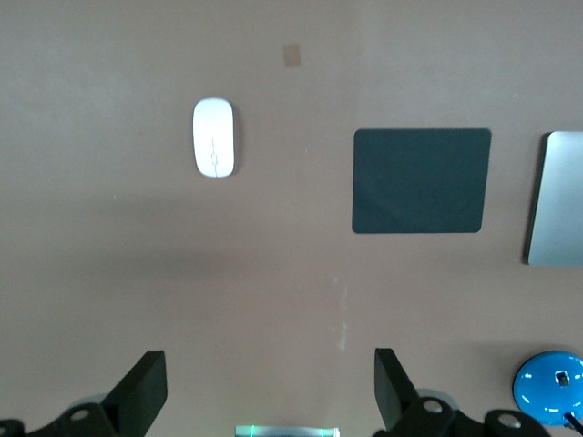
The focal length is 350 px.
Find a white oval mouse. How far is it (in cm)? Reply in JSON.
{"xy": [213, 111], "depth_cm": 51.1}
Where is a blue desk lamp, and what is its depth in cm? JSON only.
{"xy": [549, 380], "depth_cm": 60.3}
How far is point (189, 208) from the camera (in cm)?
55.6
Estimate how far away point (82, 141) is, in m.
0.531
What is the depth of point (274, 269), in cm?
58.0
